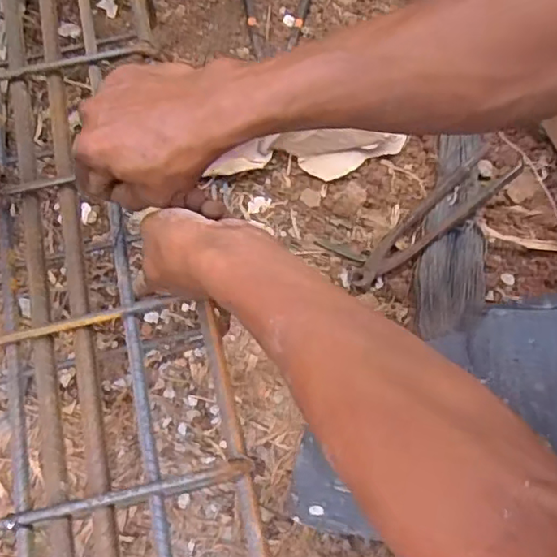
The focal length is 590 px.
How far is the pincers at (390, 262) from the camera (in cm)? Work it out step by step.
Endpoints: (348, 274), (484, 155)
Physical span ≈ 20.2 cm
Apparent span = √((484 − 348)² + (274 − 155)²) = 181 px
Depth = focal length × physical span ÷ apparent span = 590 × 20.2 ÷ 181 = 65.8 cm
